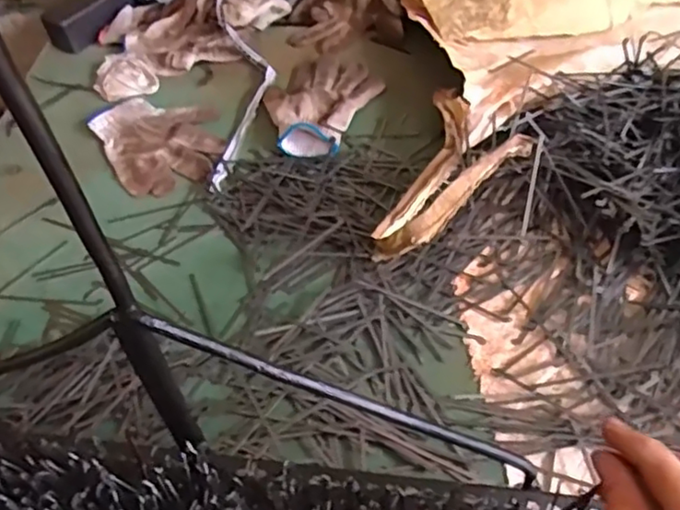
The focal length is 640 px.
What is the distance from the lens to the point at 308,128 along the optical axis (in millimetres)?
721

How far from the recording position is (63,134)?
76.6 centimetres

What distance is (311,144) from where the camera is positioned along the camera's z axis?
730mm

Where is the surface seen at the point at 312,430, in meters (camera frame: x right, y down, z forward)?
(-0.021, 0.139, 0.507)

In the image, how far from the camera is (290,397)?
526 millimetres

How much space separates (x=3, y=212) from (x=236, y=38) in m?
0.378

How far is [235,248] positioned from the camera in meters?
0.645

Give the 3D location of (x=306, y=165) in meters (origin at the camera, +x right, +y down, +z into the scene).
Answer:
(-0.038, -0.101, 0.723)

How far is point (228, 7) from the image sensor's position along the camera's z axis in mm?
871

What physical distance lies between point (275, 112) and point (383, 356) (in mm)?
357

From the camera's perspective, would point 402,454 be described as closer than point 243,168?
Yes

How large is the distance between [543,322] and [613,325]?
2.29 inches

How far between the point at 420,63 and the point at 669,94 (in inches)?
12.16

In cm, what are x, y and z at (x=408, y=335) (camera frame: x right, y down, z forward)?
(6.0, 7.1, 56.1)

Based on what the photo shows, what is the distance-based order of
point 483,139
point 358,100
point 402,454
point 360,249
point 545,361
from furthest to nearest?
point 358,100 > point 483,139 > point 360,249 > point 545,361 > point 402,454

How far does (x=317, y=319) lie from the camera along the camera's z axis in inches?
22.67

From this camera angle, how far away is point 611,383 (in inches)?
20.21

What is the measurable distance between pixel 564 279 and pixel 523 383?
11.6 cm

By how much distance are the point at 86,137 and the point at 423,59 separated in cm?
44.2

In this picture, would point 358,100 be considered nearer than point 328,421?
No

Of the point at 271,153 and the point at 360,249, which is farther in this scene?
the point at 271,153

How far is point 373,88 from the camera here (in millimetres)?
792

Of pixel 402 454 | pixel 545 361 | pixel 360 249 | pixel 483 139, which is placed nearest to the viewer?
pixel 402 454
